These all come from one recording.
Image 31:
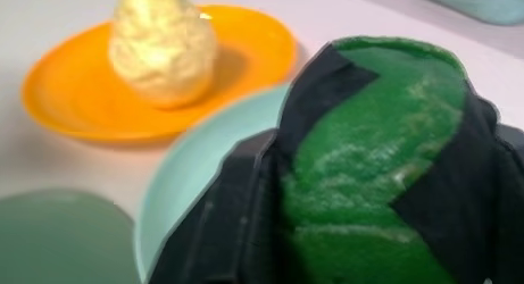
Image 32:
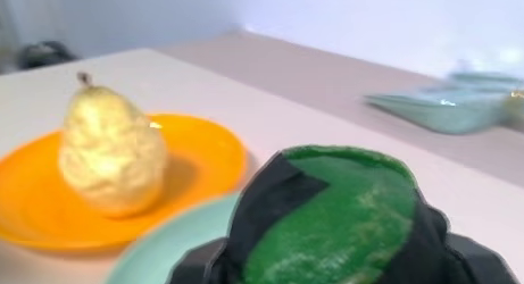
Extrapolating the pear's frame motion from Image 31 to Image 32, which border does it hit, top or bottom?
bottom
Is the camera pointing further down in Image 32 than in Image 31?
no
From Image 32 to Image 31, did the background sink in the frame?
no
